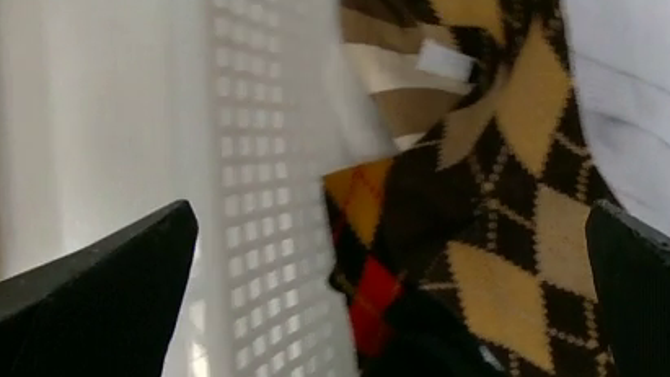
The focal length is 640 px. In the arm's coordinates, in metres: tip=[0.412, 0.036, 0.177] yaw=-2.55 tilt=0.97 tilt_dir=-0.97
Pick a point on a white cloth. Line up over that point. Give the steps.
White cloth: at (665, 41)
Spot straight below the gripper: (396, 204)
Error right in the picture ~ 0.124 m
Error up in the picture ~ 0.073 m
Picture right, in the arm's axes = (cos(yaw), sin(yaw)) = (cos(-2.55), sin(-2.55)) = (-0.830, -0.558)
Picture up, in the arm's axes = (-sin(yaw), cos(yaw)) = (0.558, -0.830)
Move = error right * picture right + error up * picture up = 0.124 * (-0.830, -0.558) + 0.073 * (0.558, -0.830) = (-0.062, -0.130) m
Goal = tip + move = (0.412, 0.036) + (-0.062, -0.130) = (0.350, -0.094) m
Length of the move = sqrt((-0.062)**2 + (-0.130)**2) = 0.144 m
Already lined up (within 0.02 m)? 0.144 >= 0.02, so no
